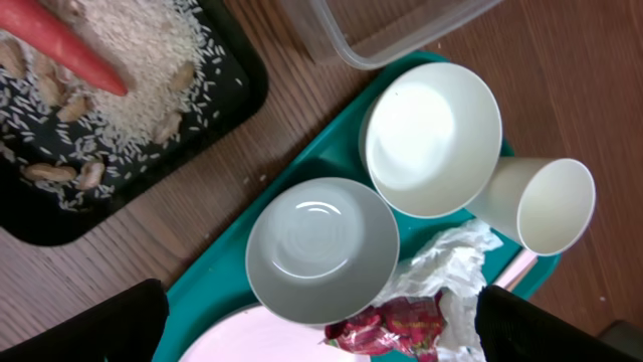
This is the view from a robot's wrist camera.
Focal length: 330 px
- Suppose a camera move to centre the black tray at (47, 226) is too small. Which side of centre will the black tray at (47, 226) still be on, left or right? Format: JSON
- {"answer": "left"}
- If someone said the white cup at (534, 202) is nearer the camera than the carrot at (27, 20), would they be wrong or right? Format: JSON
- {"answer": "wrong"}
- Suppose another picture is butted against this photo's right edge. Is the carrot at (27, 20) nearer that shared border than the opposite edge? Format: JSON
- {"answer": "no"}
- If a cursor that belongs on the carrot at (27, 20) sat on the white cup at (534, 202) instead, which way would it be off, left or right? Format: JSON
- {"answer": "right"}
- Which edge of the photo, left or right, is the black tray at (47, 226) nearer to? Format: JSON
- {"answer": "left"}
- To make the white cup at (534, 202) as far from the camera as the carrot at (27, 20), which way would the white cup at (534, 202) need to move, away from the camera or toward the camera? Format: JSON
- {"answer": "toward the camera"}
